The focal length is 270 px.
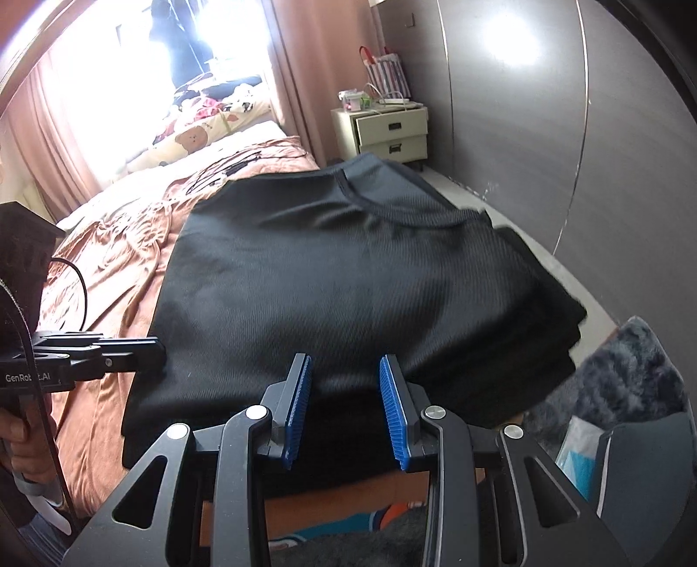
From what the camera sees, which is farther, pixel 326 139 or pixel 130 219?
pixel 326 139

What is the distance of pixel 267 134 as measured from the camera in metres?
0.849

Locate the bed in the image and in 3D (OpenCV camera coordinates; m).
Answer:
(130, 244), at (-0.518, -0.120, 0.491)

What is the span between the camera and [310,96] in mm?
935

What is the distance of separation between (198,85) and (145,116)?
406 mm

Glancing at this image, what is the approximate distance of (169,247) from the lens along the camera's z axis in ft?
1.427

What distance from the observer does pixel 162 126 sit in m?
1.063

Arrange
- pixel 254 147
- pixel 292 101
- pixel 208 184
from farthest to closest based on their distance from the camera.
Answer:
pixel 292 101, pixel 254 147, pixel 208 184

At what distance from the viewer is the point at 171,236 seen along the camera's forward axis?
0.461 meters

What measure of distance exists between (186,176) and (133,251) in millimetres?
356

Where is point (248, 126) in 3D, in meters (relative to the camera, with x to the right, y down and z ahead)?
(-0.477, -0.825, 1.085)

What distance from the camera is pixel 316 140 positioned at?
1087 millimetres

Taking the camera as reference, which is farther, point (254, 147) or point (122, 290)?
point (254, 147)

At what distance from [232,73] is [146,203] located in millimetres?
993

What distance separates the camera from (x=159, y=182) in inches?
30.26

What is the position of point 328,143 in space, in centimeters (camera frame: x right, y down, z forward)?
(-7.7, -69.8, 111.3)

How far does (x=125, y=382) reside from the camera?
0.796 ft

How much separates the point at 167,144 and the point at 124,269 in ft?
3.399
